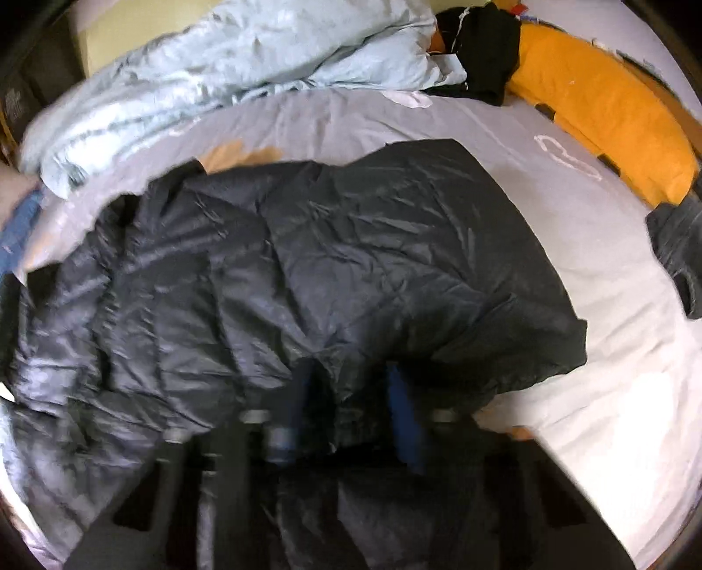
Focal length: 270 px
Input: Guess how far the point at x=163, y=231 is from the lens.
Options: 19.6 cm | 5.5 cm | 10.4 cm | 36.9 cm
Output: 19.6 cm
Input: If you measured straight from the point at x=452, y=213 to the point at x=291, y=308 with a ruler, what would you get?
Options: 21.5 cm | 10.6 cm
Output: 10.6 cm
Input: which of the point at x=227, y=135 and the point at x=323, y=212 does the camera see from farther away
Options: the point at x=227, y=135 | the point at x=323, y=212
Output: the point at x=227, y=135
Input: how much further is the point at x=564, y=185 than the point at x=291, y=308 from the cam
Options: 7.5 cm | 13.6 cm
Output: 7.5 cm
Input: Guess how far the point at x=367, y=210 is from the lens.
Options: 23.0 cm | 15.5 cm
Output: 15.5 cm
